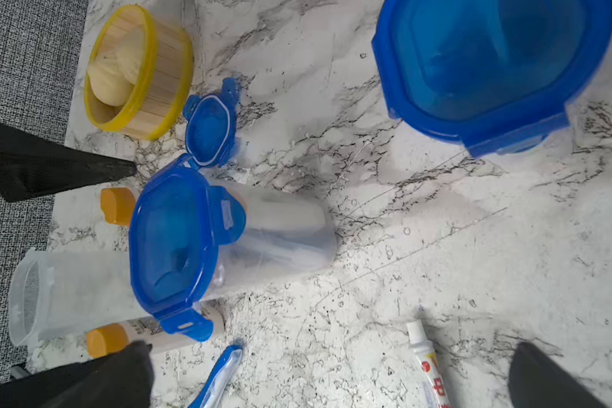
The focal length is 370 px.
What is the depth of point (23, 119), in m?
0.718
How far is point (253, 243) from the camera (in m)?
0.244
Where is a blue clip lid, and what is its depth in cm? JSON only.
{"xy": [211, 110], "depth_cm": 46.0}
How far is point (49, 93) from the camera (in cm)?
75.3
